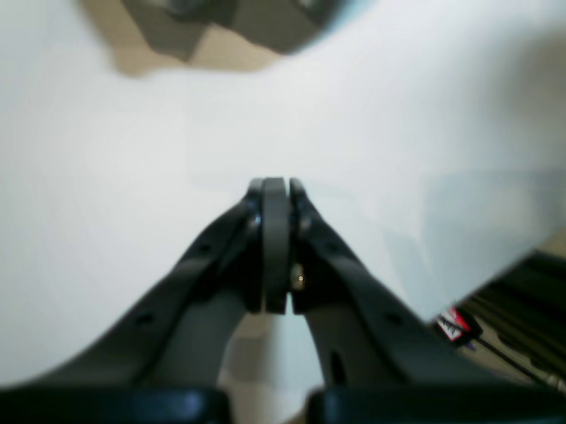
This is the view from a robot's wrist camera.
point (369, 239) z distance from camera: 12 cm
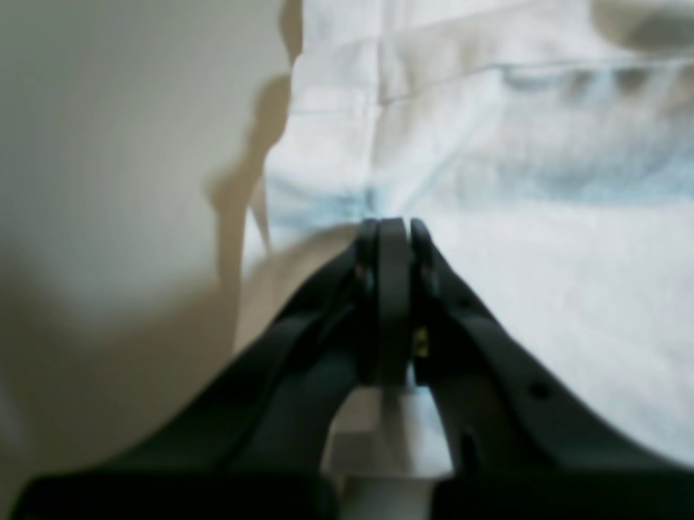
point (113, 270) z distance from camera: 17 cm
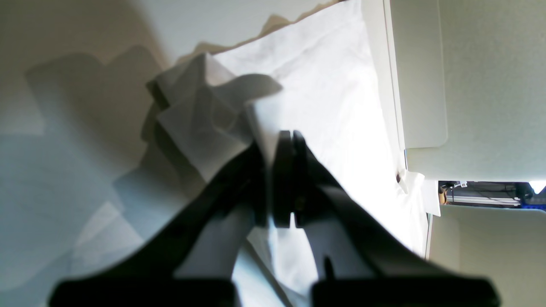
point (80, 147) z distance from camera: 12 cm
